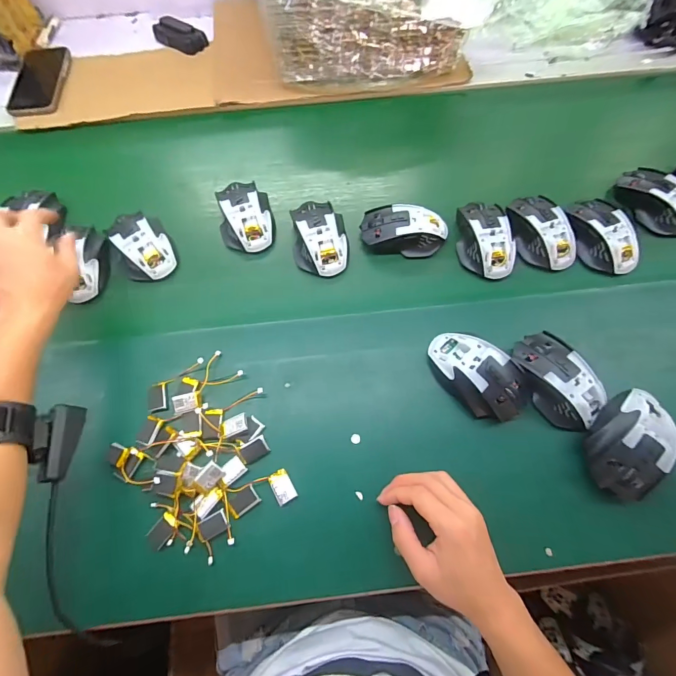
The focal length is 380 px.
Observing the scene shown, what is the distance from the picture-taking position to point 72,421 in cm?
37.0

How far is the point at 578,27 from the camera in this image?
2.177 feet

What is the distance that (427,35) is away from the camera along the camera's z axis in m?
0.589

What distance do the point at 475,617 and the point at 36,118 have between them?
0.902 meters

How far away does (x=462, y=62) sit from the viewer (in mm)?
646

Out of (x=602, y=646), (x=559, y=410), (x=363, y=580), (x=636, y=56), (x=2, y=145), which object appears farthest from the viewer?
(x=602, y=646)

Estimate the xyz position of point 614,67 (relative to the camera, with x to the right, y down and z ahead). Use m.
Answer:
(0.497, -0.487, 0.681)

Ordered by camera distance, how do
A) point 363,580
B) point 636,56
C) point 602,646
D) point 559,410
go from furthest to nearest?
point 602,646 > point 636,56 > point 559,410 > point 363,580

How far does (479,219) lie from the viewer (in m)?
0.498

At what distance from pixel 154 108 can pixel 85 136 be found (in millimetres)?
123

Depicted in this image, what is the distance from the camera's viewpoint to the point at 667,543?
2.235 ft

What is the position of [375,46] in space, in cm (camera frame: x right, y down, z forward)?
(5.9, -45.3, 58.7)

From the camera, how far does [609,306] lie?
50.3 cm

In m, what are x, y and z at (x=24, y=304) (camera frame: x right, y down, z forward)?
(-0.296, -0.031, 0.357)

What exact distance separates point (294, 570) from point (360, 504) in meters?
0.090

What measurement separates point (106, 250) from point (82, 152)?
25.8 centimetres

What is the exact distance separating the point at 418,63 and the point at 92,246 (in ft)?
1.907

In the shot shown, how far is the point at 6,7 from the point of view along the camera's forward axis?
0.638 meters

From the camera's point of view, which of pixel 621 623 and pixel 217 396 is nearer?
pixel 217 396

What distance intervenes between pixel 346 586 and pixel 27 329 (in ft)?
1.272

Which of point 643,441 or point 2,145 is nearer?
point 643,441

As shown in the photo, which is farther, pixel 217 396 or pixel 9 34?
pixel 9 34

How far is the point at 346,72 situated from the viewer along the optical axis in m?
0.606
